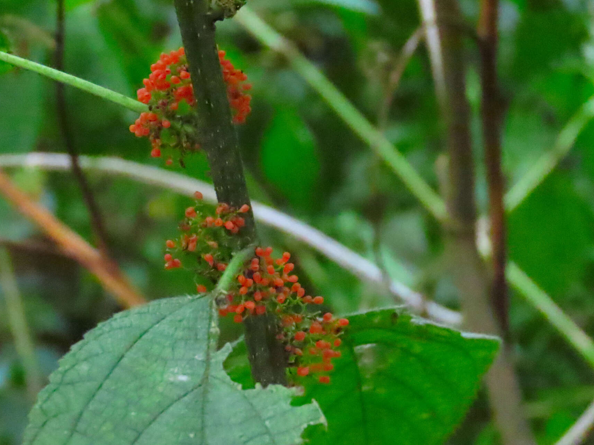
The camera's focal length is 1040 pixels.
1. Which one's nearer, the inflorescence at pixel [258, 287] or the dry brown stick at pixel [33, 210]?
inflorescence
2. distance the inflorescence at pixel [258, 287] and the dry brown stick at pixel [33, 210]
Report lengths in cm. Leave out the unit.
26.0
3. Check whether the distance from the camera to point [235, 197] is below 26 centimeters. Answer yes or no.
No.
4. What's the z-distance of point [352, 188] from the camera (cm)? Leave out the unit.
88.7
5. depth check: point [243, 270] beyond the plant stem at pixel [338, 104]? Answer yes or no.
No.
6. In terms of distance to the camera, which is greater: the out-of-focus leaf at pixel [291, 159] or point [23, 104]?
out-of-focus leaf at pixel [291, 159]
